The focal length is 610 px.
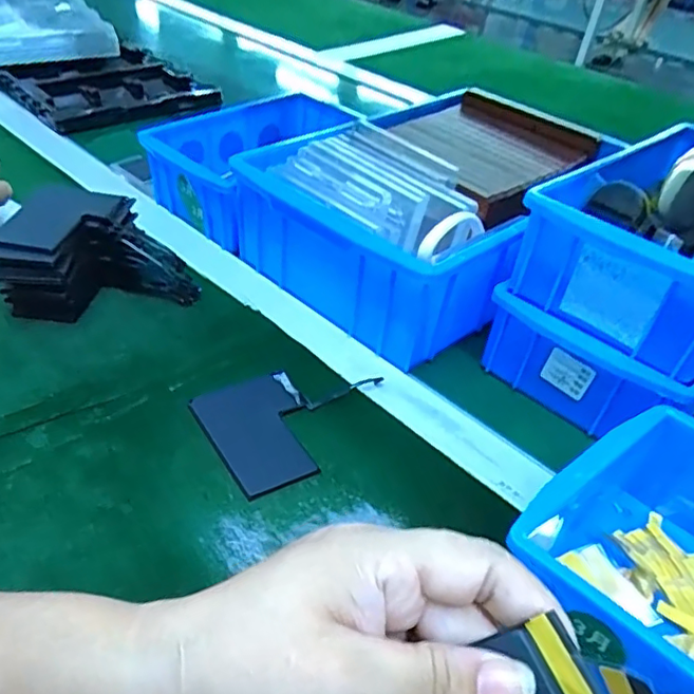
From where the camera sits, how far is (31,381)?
0.38 meters

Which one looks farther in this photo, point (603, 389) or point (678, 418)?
point (603, 389)

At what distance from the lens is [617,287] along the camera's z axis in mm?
369

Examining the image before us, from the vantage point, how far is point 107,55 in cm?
92.6

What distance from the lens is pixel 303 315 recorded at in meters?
0.47

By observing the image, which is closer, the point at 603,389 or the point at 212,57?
the point at 603,389

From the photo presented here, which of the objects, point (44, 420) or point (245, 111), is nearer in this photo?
point (44, 420)

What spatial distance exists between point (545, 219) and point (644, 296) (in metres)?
0.07

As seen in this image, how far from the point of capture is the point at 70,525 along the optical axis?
0.987ft

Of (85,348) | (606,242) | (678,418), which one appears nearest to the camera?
(678,418)

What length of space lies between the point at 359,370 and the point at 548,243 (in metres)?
0.13

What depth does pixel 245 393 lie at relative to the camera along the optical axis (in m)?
0.39

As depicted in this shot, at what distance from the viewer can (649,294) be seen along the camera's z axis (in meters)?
0.35

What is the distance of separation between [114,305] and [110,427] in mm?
132

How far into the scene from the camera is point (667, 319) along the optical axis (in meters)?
0.35

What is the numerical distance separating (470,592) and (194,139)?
556mm

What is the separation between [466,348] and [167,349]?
0.21 metres

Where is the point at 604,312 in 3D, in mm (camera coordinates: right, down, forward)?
(146, -15, 379)

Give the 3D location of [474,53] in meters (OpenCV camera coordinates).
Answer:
(0.204, -0.473, 1.170)

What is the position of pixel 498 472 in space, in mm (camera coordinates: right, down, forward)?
(89, 78, 368)

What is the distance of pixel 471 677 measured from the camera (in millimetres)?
153

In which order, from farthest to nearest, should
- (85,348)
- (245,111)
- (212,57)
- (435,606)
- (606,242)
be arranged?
(212,57) > (245,111) > (85,348) > (606,242) > (435,606)

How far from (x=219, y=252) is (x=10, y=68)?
1.766 ft
